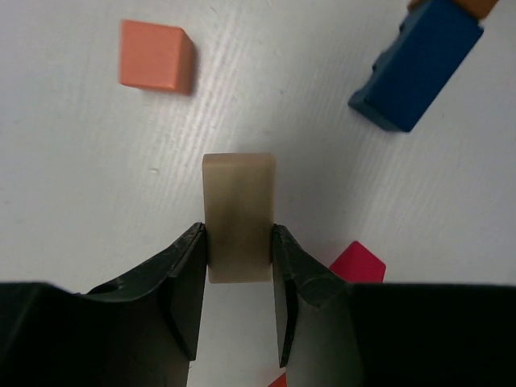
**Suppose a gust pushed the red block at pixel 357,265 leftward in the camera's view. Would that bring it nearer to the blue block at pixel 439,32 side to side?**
no

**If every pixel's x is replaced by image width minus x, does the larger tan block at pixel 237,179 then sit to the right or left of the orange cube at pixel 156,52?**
left

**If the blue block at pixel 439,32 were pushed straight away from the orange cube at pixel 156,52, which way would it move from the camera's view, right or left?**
right

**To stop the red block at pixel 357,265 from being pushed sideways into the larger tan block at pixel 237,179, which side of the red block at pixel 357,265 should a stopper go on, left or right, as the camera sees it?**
left

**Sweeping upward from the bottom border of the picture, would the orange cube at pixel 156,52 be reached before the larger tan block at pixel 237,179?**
no

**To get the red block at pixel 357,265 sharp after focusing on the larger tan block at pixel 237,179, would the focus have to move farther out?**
yes

